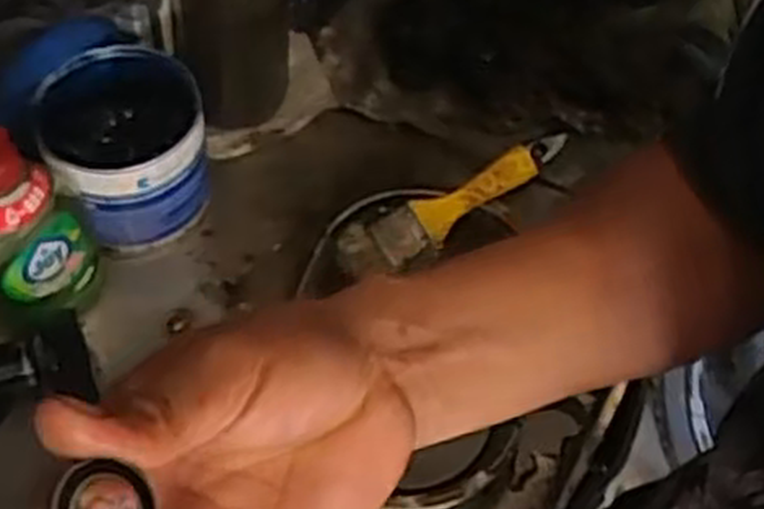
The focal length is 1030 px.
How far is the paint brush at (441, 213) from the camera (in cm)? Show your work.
Opposite edges: (334, 254), (563, 146)
True span parallel to the image plane ≈ 16.3 cm
Span in the image = sqrt((563 - 334)^2 + (254 - 146)^2) = 253 px
Depth = focal length * true span / span in the image = 1030 * 16.3 / 253 = 66.4 cm
